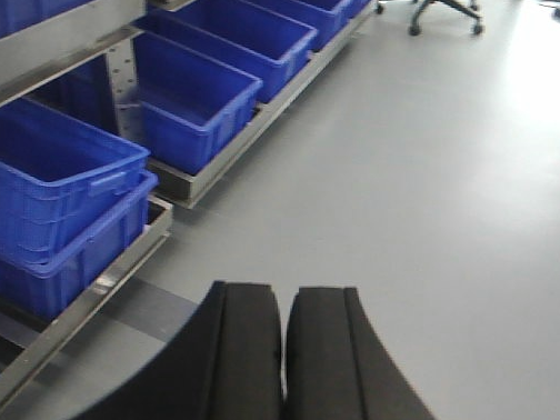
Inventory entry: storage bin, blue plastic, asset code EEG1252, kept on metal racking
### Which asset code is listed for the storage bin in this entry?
EEG1252

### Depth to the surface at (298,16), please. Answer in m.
2.06

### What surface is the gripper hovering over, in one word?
Floor

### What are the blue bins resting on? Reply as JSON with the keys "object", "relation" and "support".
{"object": "blue bins", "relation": "on", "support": "metal shelves"}

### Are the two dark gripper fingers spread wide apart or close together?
Close together

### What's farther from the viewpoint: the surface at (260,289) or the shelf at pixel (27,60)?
shelf at pixel (27,60)

